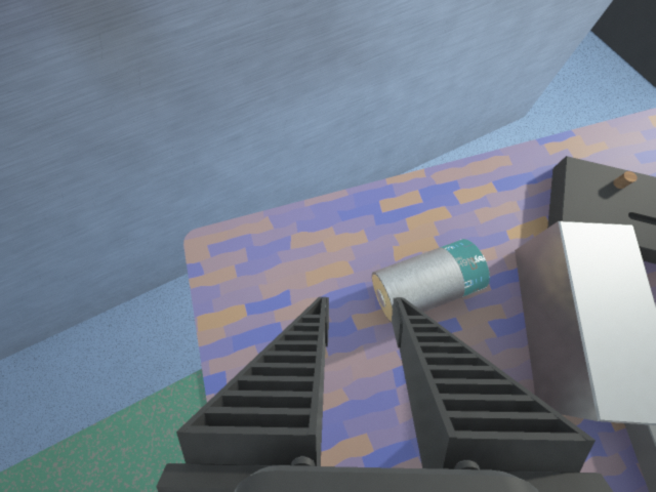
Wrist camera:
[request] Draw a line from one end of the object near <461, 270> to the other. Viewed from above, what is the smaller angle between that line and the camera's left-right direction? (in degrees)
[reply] 20°.
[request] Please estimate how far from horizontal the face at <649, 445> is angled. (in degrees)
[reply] 89°.
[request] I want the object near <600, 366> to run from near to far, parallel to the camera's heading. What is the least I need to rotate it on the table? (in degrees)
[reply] 5°.
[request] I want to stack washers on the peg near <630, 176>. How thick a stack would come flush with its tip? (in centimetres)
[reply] 0.9cm.
